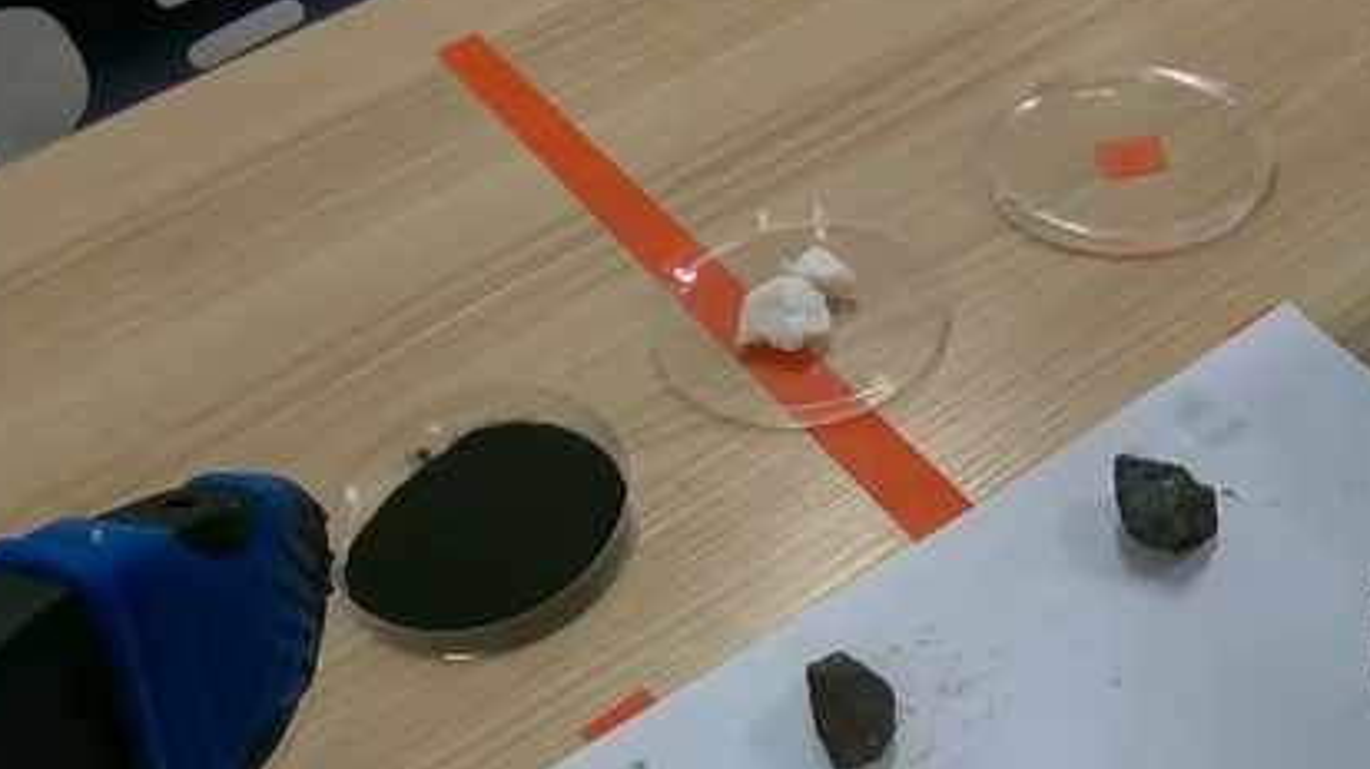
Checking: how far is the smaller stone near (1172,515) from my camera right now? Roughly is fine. 0.32 meters.
